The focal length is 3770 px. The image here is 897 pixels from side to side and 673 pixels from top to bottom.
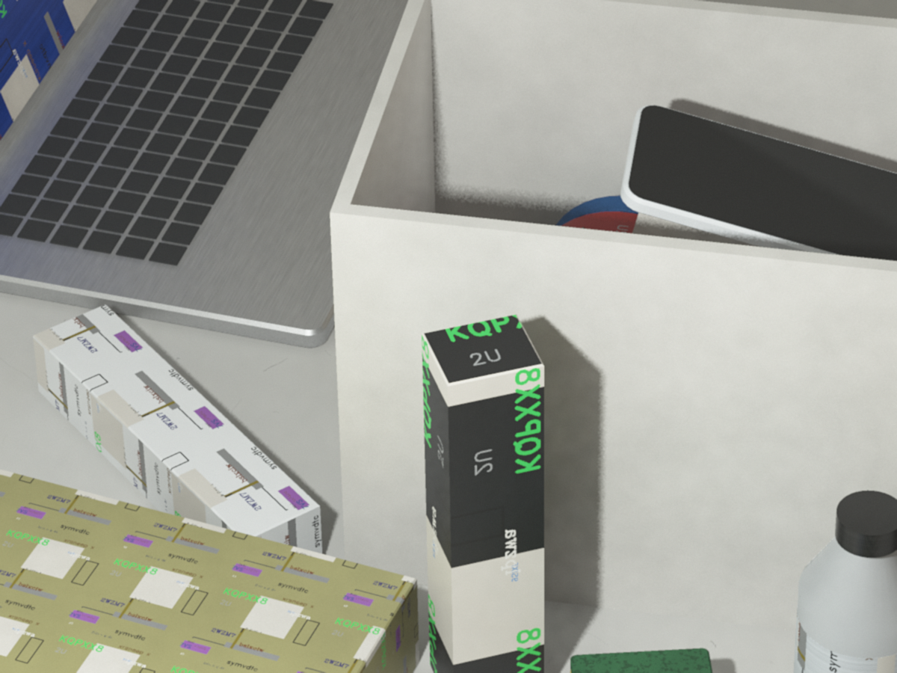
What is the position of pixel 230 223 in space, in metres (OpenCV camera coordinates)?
(-0.118, -0.061, 2.043)

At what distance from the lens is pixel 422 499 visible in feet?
5.889

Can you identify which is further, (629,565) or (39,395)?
(39,395)

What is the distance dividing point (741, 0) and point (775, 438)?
557mm

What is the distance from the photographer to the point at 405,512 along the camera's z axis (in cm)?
180.2

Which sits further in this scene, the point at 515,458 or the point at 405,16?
the point at 405,16

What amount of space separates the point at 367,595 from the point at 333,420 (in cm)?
20.1

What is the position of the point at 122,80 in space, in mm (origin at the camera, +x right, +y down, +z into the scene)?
(-186, -146, 2151)

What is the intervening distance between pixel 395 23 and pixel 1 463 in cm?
42.6

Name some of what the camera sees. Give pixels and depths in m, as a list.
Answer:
- box (484, 497): 1.678 m

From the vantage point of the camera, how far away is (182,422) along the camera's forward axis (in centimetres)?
187.0

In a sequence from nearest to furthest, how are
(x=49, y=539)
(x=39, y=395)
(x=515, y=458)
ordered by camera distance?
(x=515, y=458)
(x=49, y=539)
(x=39, y=395)

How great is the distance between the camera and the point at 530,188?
1.911 metres

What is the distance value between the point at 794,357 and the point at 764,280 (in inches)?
1.74

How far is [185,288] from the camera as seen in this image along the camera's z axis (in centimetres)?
199.9

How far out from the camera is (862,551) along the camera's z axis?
1.640m

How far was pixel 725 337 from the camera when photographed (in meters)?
1.699

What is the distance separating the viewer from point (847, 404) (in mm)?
1710
